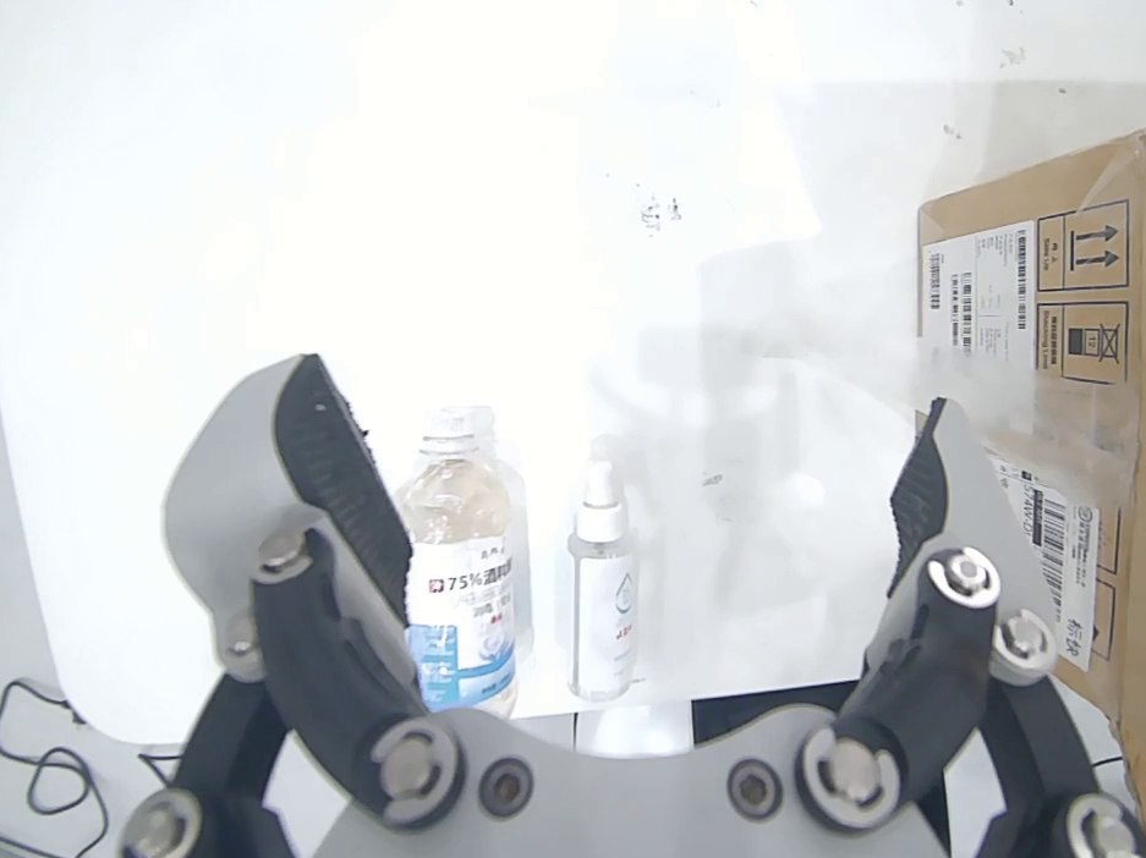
how long is the small white spray bottle actually, not in the image
[centimetres]
I'd put the small white spray bottle at 14.1 cm.
distance from camera to the small white spray bottle (centimetres)?
Roughly 33.6 cm from the viewpoint.
How wide is the small white spray bottle from the gripper's point of view (centimetres)?
3.7 cm wide.
